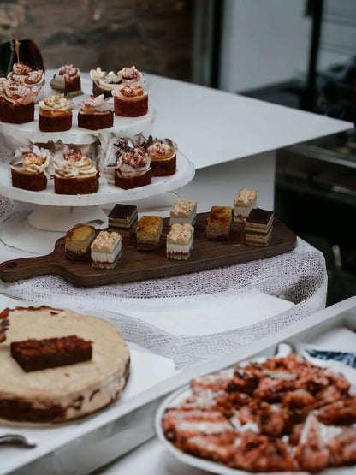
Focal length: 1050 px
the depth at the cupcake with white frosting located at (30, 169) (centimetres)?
148 centimetres
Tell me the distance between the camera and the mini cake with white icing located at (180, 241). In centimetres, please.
144 centimetres
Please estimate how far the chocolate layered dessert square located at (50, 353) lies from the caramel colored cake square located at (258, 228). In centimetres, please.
43 centimetres
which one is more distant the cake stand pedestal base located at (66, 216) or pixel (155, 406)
The cake stand pedestal base located at (66, 216)
